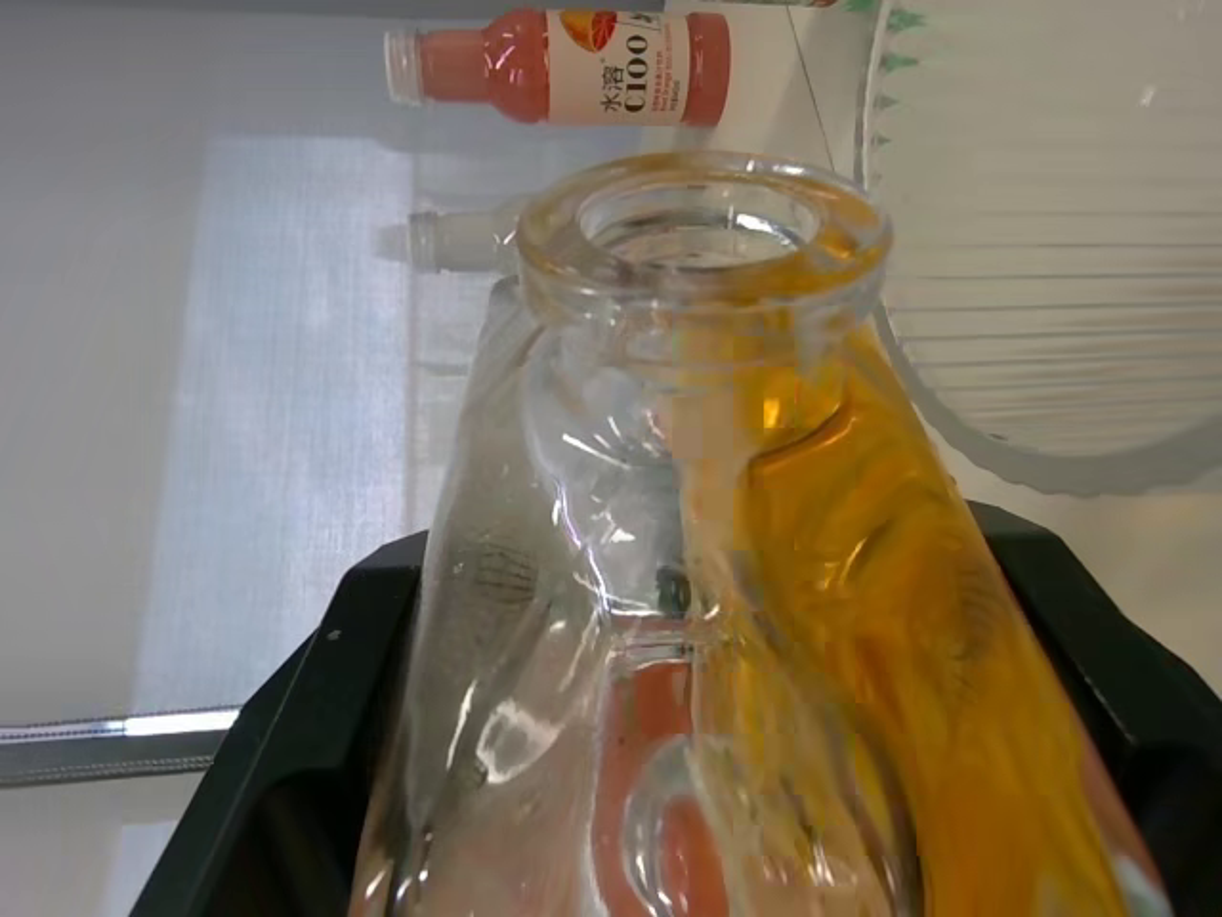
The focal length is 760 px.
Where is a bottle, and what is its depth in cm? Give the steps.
Pixel: (569, 65)
Endpoints: (386, 63), (729, 69)
Apparent size = sqrt((729 - 386)^2 + (69 - 63)^2) = 343 px
Actual size: about 20.4 cm
Distance = focal length * actual size / apparent size = 760 * 20.4 / 343 = 45.2 cm
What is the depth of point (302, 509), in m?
0.753
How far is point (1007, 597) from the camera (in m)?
0.068
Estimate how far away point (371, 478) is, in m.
0.772
